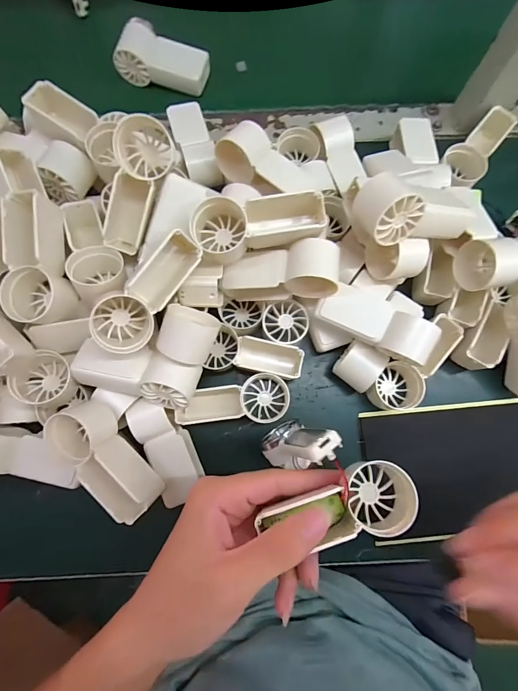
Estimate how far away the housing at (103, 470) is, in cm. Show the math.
Edges: (62, 410), (146, 511)
Physical size ≈ 9.7 cm
Apparent size = √((146 - 62)² + (511 - 410)²) = 131 px
Focal length ≈ 340 px
Depth = focal length × physical size / apparent size = 340 × 9.7 / 131 = 25.2 cm
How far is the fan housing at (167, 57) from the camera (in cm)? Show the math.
Edges: (117, 41), (205, 86)
Physical size ≈ 10.7 cm
Apparent size = √((205 - 117)² + (86 - 41)²) = 99 px
Depth = focal length × physical size / apparent size = 340 × 10.7 / 99 = 36.7 cm
